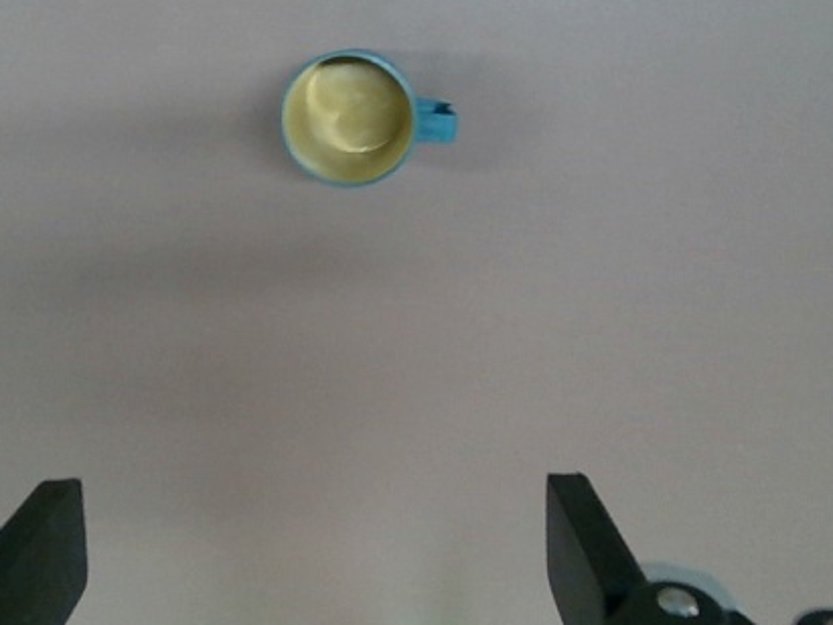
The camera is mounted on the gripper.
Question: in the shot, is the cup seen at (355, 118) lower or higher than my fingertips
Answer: Higher

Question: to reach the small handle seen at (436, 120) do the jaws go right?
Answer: Yes

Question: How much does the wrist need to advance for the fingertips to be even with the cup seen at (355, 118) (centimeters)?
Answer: 40.2 cm

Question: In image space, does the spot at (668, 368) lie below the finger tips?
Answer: No

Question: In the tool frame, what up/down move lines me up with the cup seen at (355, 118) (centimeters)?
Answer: 7.4 cm up

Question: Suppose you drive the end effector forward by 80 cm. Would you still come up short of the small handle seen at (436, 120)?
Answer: No

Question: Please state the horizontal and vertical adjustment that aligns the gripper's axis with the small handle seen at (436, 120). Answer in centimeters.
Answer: 6.0 cm to the right and 7.3 cm up

